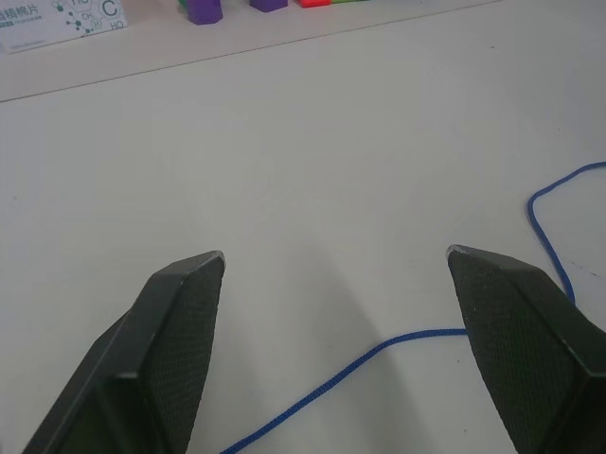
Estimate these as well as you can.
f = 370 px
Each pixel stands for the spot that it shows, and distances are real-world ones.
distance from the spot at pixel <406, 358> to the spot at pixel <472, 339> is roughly 46 mm
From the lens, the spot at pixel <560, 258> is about 162 mm away.
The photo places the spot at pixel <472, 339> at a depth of 90 mm.
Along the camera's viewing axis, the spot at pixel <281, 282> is 156 mm out.
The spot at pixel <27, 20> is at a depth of 334 mm.
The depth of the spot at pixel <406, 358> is 132 mm.
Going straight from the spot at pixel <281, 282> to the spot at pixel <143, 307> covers 93 mm.
